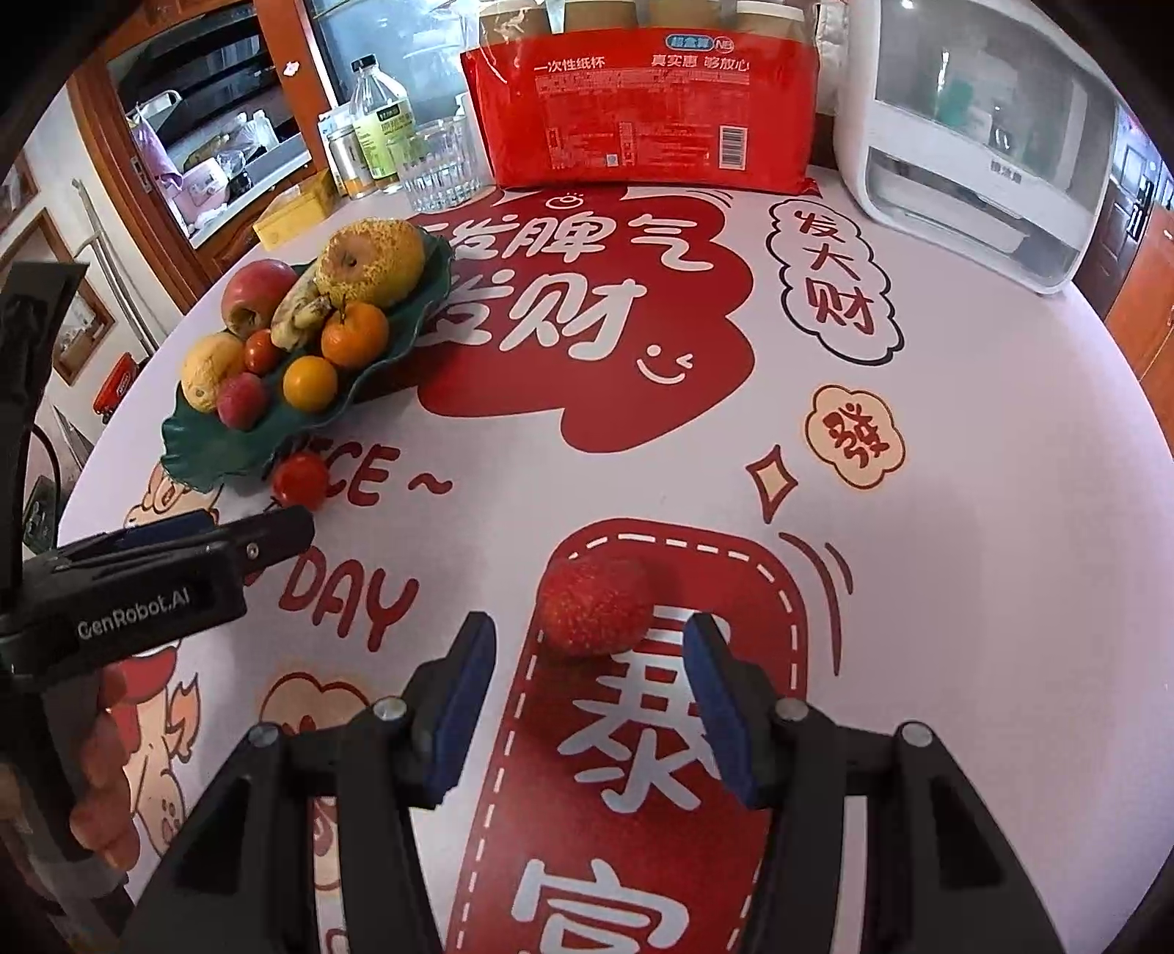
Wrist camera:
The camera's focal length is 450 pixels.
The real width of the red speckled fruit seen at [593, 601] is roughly 3 centimetres.
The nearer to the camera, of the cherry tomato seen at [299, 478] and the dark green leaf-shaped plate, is the cherry tomato.
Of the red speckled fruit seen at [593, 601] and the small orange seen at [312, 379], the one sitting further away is the small orange.
